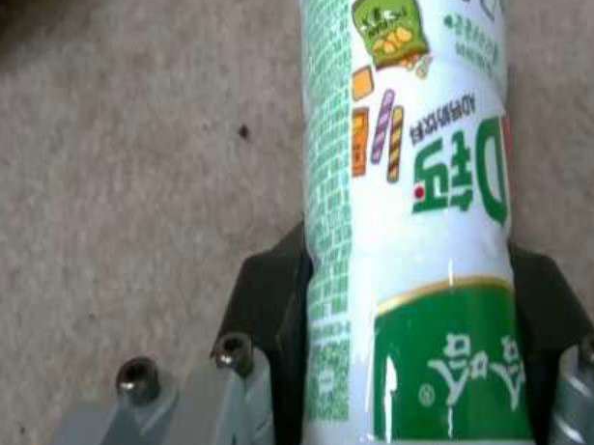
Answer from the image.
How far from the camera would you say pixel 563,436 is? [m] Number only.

0.079

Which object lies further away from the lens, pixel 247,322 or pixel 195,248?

pixel 195,248

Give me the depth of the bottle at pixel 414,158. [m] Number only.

0.093

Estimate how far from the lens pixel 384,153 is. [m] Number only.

0.096

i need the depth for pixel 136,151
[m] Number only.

0.153

